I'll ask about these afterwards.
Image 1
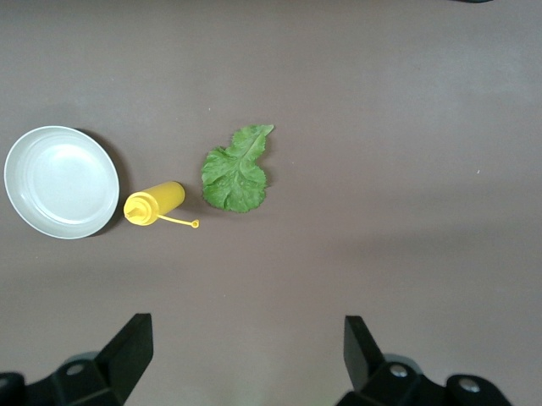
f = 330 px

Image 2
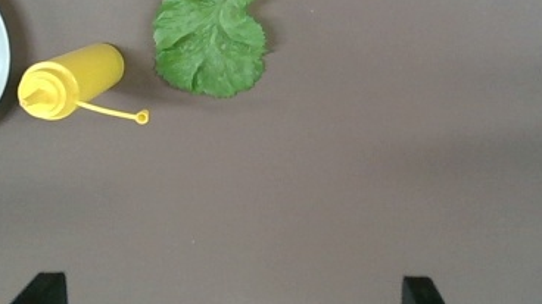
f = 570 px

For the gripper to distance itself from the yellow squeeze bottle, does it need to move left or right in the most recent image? right
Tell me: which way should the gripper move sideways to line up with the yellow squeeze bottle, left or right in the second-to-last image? left
